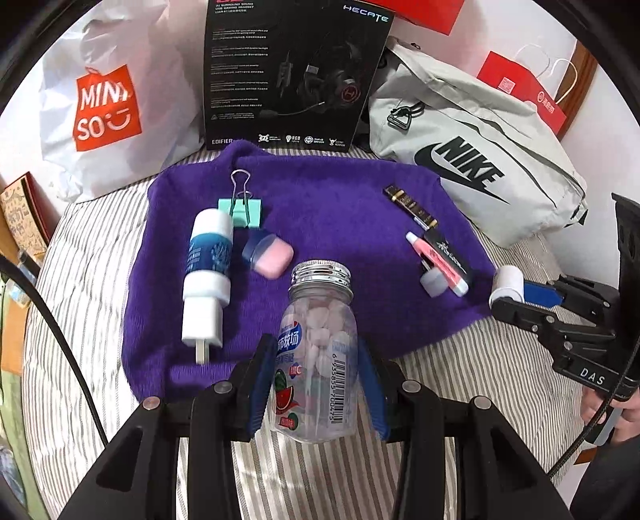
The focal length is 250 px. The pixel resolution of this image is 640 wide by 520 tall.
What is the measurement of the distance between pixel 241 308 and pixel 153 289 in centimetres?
7.1

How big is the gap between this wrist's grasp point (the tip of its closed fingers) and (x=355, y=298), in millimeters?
87

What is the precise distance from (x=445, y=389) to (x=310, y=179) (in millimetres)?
259

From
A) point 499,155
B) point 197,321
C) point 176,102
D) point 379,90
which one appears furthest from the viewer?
point 379,90

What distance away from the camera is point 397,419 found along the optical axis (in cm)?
6.6

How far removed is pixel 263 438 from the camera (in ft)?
0.473

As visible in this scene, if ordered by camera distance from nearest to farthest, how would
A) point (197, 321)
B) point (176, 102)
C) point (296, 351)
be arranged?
point (296, 351)
point (197, 321)
point (176, 102)

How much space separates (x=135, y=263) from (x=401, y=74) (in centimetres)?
35.0

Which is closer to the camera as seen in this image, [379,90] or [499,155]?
[499,155]

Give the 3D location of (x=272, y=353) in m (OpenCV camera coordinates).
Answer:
(-0.019, 0.032, 0.101)

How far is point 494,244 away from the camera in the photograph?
30.7 centimetres

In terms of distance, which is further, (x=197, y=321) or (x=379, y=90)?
(x=379, y=90)

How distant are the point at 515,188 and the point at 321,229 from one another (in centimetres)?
27.0

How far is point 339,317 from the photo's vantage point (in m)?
0.104

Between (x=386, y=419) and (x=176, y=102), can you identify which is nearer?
(x=386, y=419)

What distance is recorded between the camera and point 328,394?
0.275ft

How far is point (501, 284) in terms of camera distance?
14.5 cm

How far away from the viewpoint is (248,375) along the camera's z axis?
0.084 m

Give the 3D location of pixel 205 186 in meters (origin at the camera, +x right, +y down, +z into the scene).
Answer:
(-0.114, -0.094, 0.222)

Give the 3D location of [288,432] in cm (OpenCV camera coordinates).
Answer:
(-1.1, 5.9, 8.0)

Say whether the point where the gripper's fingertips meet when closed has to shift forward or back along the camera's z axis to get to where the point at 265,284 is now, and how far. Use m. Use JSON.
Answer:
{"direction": "forward", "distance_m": 0.069}

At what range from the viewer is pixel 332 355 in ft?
0.302

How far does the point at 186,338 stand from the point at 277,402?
8.9 cm

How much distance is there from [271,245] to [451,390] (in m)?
0.206

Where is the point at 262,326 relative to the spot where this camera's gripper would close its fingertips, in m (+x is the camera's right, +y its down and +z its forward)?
(-0.041, 0.002, 0.052)

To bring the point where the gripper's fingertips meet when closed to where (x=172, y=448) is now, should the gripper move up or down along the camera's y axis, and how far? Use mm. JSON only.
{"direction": "down", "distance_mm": 21}

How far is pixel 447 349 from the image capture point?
0.667 ft
